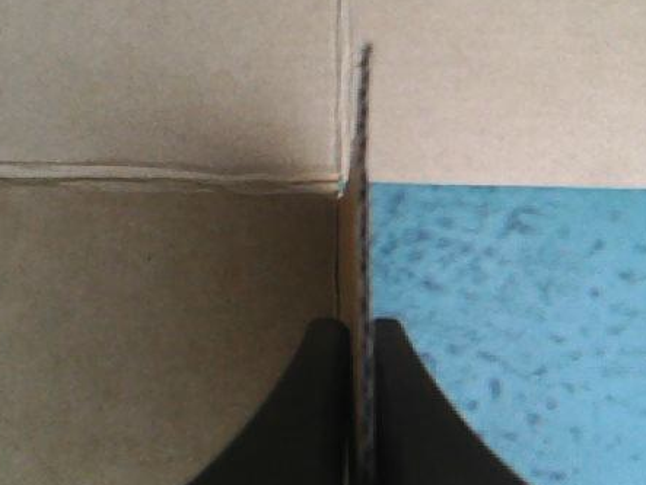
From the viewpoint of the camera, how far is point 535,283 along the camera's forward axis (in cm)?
21.3

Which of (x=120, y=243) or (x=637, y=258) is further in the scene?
(x=637, y=258)

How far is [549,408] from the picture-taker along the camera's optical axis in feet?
0.719

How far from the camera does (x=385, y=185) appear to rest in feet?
0.650

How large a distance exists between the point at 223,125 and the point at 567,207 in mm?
104

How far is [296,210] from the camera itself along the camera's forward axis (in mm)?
187

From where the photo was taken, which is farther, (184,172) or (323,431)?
(184,172)

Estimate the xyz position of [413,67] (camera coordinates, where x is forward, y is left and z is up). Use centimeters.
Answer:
(19.5, -2.5, 4.8)

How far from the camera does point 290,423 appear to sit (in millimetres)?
88

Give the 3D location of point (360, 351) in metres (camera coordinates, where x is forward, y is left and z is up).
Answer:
(0.104, -0.005, -0.015)

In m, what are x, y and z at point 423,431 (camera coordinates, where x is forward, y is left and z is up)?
(0.086, -0.012, -0.022)

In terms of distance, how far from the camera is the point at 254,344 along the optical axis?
18.7 cm

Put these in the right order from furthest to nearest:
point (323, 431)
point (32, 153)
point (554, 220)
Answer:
point (554, 220) > point (32, 153) > point (323, 431)

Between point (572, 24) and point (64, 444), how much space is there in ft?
0.576

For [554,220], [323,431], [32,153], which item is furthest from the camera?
[554,220]

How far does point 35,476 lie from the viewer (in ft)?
0.583

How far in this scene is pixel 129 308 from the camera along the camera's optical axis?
0.586 ft

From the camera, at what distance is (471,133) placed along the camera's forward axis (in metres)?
0.201

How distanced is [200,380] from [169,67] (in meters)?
0.079

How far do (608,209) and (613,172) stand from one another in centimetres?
1.1

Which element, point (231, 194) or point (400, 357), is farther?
point (231, 194)

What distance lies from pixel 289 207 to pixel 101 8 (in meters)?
0.068

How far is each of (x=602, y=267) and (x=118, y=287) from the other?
0.139 metres
